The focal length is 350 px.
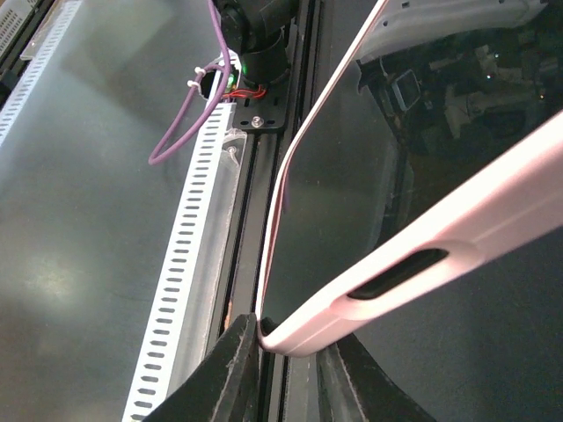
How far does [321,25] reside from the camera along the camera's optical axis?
52.0 centimetres

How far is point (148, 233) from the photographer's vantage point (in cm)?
40.9

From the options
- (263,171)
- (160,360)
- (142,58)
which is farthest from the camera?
(142,58)

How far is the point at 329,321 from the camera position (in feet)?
0.218

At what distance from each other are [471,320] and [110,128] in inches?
20.20

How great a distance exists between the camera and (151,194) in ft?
1.421

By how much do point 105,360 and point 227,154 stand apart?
10.56 inches

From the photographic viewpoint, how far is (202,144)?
454 millimetres

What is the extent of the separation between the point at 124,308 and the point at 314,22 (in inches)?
18.73

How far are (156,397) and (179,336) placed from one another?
0.191 ft

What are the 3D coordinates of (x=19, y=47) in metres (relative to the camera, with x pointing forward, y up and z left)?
(0.657, 0.317, 0.498)

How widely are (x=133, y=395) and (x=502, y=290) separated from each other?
361mm

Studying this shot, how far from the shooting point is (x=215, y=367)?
0.063m

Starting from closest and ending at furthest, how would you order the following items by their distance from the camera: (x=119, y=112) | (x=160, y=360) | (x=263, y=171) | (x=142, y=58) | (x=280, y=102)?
(x=160, y=360) < (x=263, y=171) < (x=280, y=102) < (x=119, y=112) < (x=142, y=58)

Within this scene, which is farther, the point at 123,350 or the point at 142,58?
the point at 142,58

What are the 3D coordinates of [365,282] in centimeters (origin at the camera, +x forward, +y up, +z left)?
(6.1, -1.2, -1.5)

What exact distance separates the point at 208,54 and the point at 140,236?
1.009 ft

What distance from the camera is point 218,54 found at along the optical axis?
0.532 m

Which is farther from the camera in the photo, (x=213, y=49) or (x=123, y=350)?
(x=213, y=49)

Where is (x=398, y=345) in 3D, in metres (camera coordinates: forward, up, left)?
(0.306, -0.120, -0.108)

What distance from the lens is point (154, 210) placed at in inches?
16.61

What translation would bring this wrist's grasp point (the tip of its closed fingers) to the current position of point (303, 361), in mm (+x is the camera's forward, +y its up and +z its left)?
(220, -104, -21)

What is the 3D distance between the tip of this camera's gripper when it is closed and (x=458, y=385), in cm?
26.5

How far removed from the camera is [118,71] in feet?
1.840

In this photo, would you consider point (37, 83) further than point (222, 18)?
Yes

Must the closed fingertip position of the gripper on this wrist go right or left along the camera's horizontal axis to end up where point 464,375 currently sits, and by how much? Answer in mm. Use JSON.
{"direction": "right", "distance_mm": 154}

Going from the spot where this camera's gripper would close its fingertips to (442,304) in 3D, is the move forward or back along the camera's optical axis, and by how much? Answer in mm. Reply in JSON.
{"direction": "forward", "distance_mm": 219}
